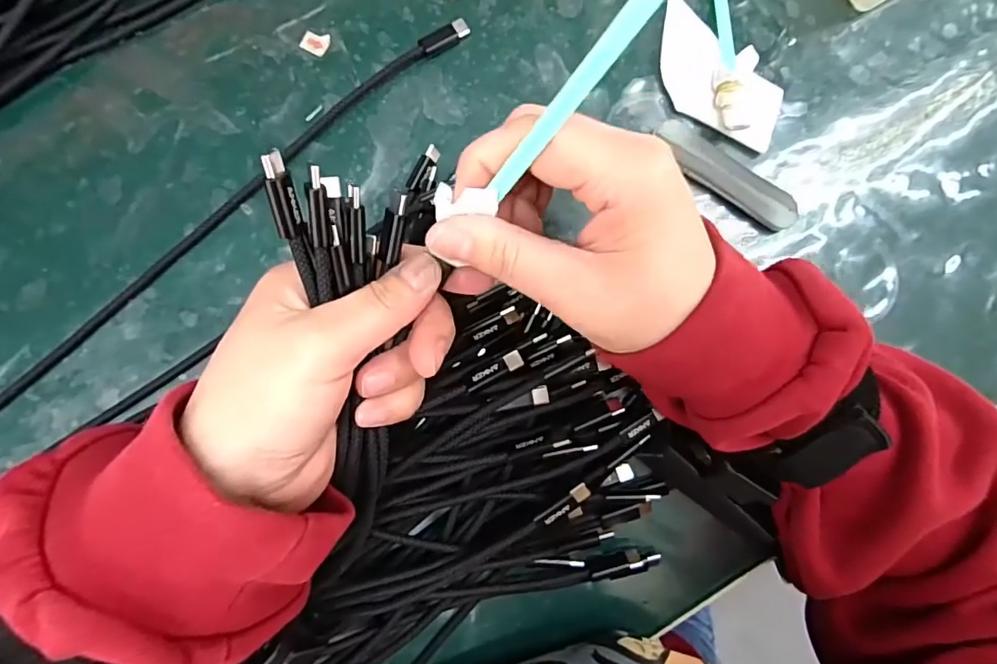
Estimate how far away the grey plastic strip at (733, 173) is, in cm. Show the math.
Opposite edges: (657, 129), (793, 225)
True size ≈ 8.7 cm
Size in pixels = √((793 − 657)² + (225 − 129)²) = 166 px
Focal length ≈ 520 px
Depth = focal length × true size / size in pixels = 520 × 8.7 / 166 = 27.3 cm
